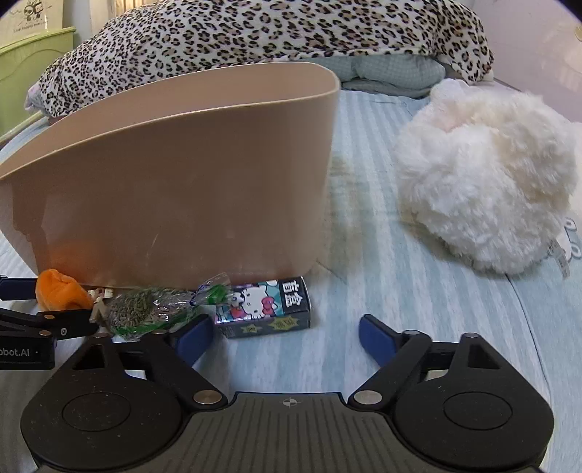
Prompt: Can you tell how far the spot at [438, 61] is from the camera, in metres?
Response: about 0.499 m

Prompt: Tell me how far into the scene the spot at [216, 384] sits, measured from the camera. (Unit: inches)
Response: about 5.2 in

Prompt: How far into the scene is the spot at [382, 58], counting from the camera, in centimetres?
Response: about 48.2 cm

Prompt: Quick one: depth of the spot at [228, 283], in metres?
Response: about 0.149 m

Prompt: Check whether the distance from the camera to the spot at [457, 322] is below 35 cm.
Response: yes

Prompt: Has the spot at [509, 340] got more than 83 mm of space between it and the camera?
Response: yes

